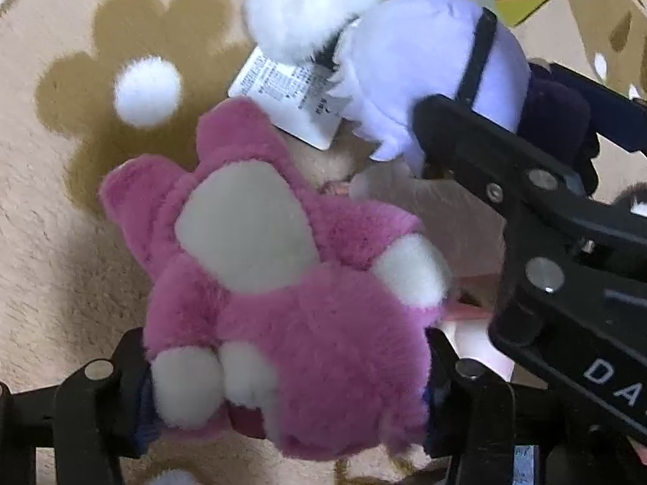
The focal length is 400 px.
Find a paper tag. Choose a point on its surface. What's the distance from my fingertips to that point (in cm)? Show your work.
Where the fingertips would meet: pixel (282, 294), depth ~ 13.1 cm
Paper tag: pixel (289, 94), depth ~ 17.8 cm
Forward = object depth - fingertip depth = 17.8 - 13.1 = 4.7 cm
Right of the fingertips ~ 0.3 cm
Down from the fingertips ~ -8.0 cm
Straight-line distance = sqrt(forward**2 + right**2 + down**2) = sqrt(4.7**2 + 0.3**2 + (-8.0)**2) = 9.3 cm
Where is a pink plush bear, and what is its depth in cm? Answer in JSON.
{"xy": [289, 285], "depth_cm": 8.3}
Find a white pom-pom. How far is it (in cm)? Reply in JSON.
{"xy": [148, 91], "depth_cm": 17.2}
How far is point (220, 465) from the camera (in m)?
0.151
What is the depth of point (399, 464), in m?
0.161
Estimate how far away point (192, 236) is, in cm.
9.9
